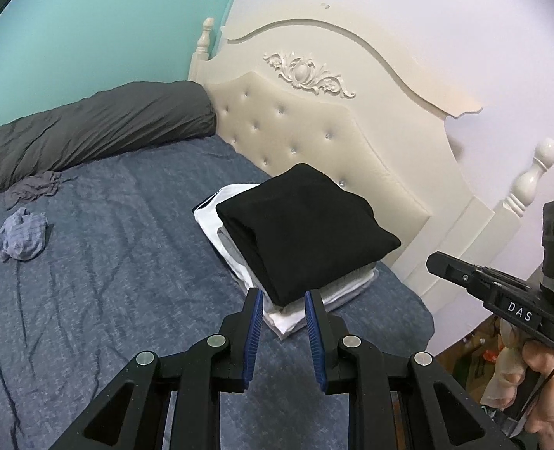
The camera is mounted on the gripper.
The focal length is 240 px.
<question>In this image, is the surface at (392, 150) over 50 inches away from the camera?</question>
<answer>no</answer>
<question>Is the surface at (306, 183) further away from the camera than the surface at (240, 351)?</question>
<answer>yes</answer>
<question>I need to know which of the surface at (270, 263) and the surface at (349, 252) is farther from the camera.</question>
<answer>surface at (349, 252)</answer>
